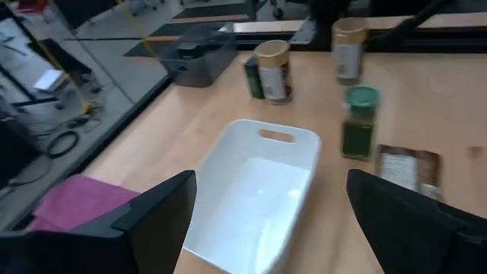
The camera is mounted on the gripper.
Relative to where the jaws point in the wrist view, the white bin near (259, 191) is 0.15 m down.
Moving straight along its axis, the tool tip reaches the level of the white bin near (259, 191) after 0.23 m.
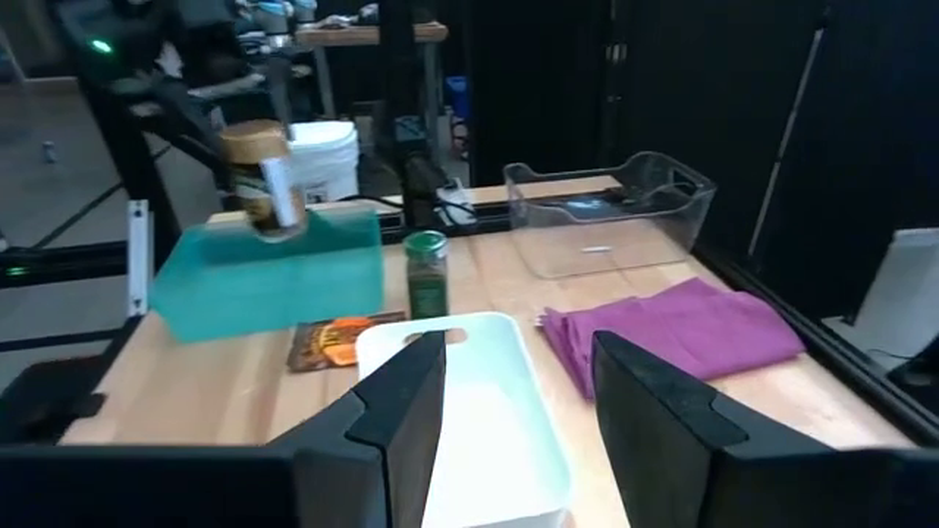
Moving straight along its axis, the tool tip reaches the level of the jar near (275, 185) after 0.35 m.
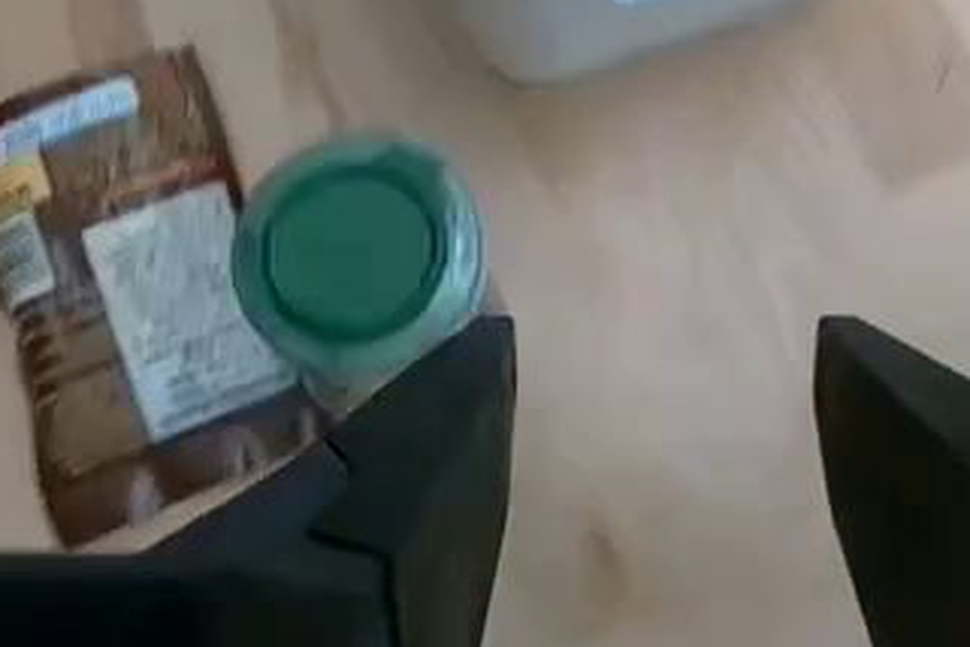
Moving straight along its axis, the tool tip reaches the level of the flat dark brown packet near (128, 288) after 0.14 m.
